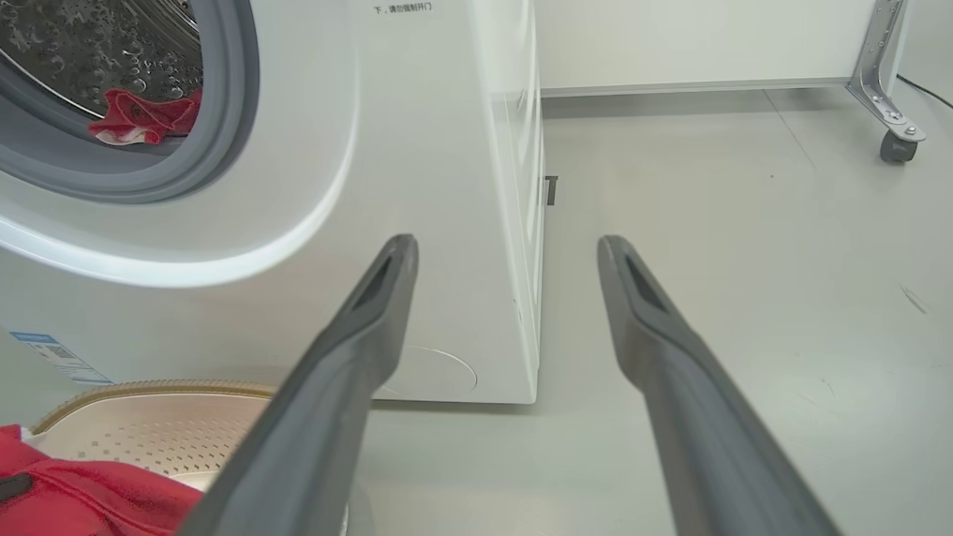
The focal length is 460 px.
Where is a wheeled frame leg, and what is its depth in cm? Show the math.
Location: (866, 86)
Opposite edges: (871, 20), (894, 162)
Apparent size = sqrt((894 - 871)^2 + (162 - 20)^2) = 144 px
Real size: about 23.6 cm
Distance from the camera = focal length * real size / apparent size = 460 * 23.6 / 144 = 75.4 cm
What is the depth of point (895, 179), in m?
0.69
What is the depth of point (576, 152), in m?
0.83
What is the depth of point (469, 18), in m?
0.22
